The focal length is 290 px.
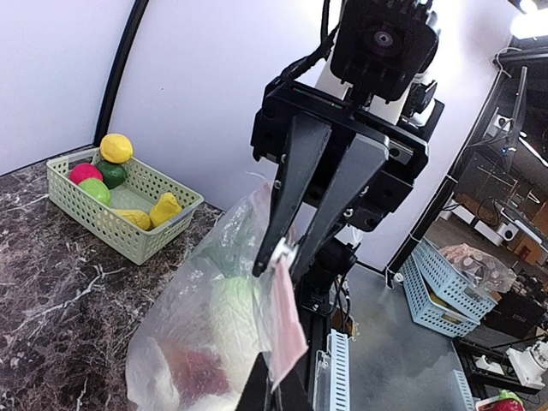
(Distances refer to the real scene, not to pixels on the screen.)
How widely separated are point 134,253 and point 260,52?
22.37 inches

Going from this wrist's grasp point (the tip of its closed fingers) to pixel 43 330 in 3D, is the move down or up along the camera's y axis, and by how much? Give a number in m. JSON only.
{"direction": "down", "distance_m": 0.112}

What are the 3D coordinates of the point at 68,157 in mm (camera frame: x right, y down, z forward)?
(-421, -104, 521)

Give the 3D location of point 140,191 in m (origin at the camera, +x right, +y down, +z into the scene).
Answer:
(-0.300, -0.037, 0.657)

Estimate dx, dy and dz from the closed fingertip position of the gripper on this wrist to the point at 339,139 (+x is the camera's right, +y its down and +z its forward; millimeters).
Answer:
(35, -89, 52)

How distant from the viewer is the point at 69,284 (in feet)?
1.229

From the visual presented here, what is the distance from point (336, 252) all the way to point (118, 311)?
0.408 m

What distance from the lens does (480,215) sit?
2.215 feet

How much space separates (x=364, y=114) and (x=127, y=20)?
866 millimetres

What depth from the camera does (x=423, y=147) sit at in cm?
14.7

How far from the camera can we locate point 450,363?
0.568 metres

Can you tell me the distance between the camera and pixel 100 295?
39.0 centimetres

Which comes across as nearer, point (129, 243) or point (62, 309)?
point (62, 309)

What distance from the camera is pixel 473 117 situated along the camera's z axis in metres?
0.631

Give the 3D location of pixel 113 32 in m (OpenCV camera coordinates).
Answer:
(-0.438, -0.496, 0.658)

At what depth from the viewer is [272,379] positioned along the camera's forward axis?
72 millimetres

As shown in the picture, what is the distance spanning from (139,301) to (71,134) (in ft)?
1.946

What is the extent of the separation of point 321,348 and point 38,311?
47.2 cm

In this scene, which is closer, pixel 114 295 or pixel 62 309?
pixel 62 309

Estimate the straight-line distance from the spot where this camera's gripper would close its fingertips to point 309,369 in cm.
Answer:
40.7

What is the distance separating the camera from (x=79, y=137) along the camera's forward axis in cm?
75.0

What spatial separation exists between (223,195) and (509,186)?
0.834m

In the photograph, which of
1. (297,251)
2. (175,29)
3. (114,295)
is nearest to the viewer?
(297,251)

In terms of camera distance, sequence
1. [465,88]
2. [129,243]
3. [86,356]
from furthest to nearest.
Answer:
[465,88]
[129,243]
[86,356]

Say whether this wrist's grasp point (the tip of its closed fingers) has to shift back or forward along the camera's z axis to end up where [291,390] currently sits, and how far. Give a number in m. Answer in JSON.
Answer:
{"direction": "back", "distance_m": 0.025}

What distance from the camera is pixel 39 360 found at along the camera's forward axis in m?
0.253

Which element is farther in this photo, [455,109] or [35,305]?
[455,109]
